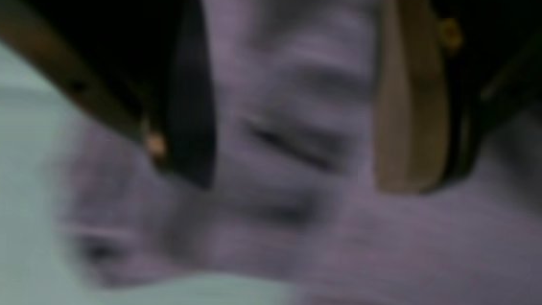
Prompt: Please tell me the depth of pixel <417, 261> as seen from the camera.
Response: 198 millimeters.

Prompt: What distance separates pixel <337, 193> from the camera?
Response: 200 millimeters.

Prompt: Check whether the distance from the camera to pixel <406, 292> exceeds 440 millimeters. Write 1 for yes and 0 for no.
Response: 0

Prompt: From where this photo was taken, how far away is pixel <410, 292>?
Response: 205 millimeters.

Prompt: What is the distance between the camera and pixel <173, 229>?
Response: 212 millimeters.

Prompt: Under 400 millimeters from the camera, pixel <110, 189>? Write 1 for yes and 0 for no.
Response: 1

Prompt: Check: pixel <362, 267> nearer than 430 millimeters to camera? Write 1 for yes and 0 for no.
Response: 1

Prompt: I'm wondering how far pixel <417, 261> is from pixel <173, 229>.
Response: 99 millimeters.

